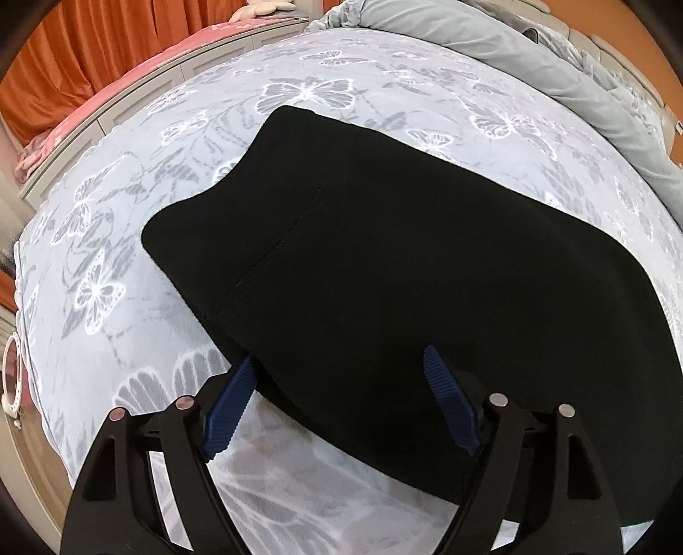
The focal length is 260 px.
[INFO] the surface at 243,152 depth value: 20 cm.
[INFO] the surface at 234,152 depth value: 20 cm.
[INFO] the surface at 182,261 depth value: 13 cm.
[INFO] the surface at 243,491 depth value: 9 cm.
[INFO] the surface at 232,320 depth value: 12 cm.
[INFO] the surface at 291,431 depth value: 11 cm.
